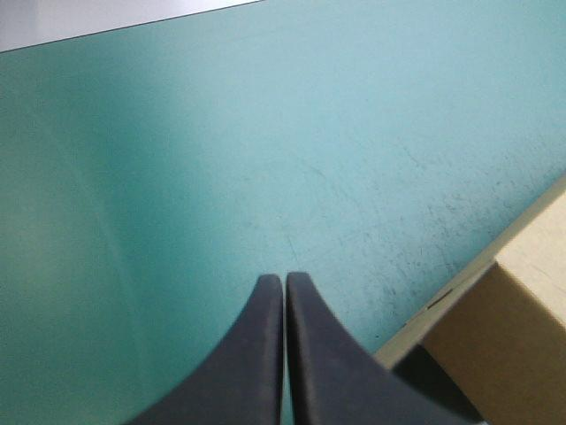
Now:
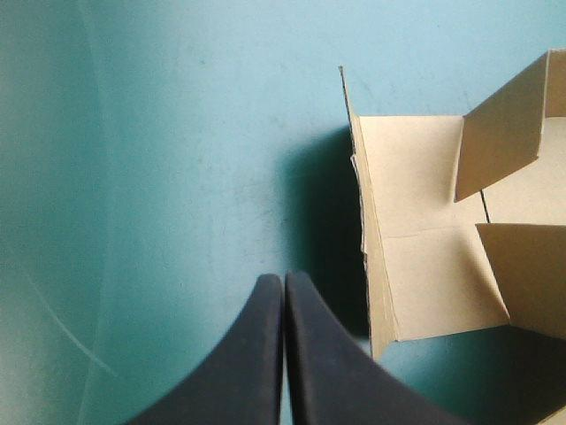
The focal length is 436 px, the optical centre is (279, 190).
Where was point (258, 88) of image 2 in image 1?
[229, 202]
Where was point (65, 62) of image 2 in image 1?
[79, 233]
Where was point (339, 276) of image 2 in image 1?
hidden
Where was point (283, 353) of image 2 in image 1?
on the gripper
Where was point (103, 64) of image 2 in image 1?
[107, 224]
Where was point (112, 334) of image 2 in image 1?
out of view
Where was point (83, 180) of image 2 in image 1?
[111, 320]
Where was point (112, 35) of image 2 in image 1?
[110, 200]
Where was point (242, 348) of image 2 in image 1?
on the gripper
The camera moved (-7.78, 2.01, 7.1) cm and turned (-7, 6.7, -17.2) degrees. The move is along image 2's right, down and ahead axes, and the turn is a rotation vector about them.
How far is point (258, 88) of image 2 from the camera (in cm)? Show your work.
In image 1: (229, 202)
Lens distortion: small
Without the rotation = (229, 202) rotated by (7, -6.7, 17.2) degrees = (183, 126)
Disparity in x = 183 − 258 = -75 px
Pixels from centre = 183 − 279 = -96 px
Depth = (focal length × move right − pixels from centre × move ahead) ÷ disparity = (436 × (-7.78) − (-96) × 7.1) ÷ (-75) = (-3392.08 − (-681.6)) ÷ (-75) = -2710.48 ÷ (-75) = 36.1 cm
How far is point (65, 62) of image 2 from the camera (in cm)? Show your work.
In image 1: (79, 233)
Lens distortion: small
Without the rotation = (79, 233) rotated by (7, -6.7, 17.2) degrees = (17, 108)
Disparity in x = 17 − 65 = -48 px
Pixels from centre = 17 − 279 = -262 px
Depth = (focal length × move right − pixels from centre × move ahead) ÷ disparity = (436 × (-7.78) − (-262) × 7.1) ÷ (-48) = (-3392.08 − (-1860.2)) ÷ (-48) = -1531.88 ÷ (-48) = 31.9 cm
